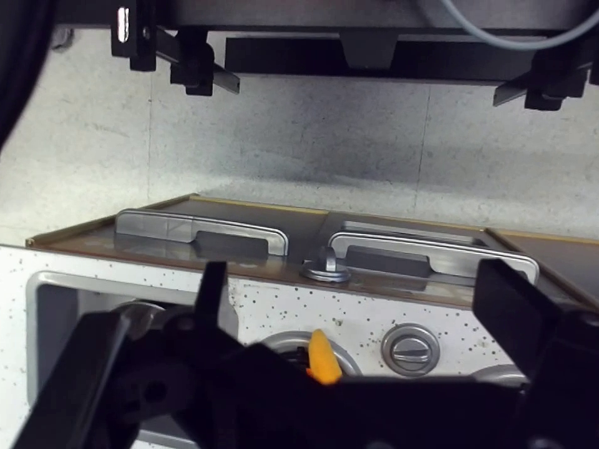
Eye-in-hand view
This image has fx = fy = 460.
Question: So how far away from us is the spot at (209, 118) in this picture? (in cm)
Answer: The depth is 97.5 cm.

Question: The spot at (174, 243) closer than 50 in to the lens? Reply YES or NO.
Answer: YES

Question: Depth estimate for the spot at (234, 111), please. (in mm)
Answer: Estimated at 966 mm.

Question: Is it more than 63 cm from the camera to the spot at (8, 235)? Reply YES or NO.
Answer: YES

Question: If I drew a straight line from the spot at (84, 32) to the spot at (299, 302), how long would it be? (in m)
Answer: About 0.867 m.

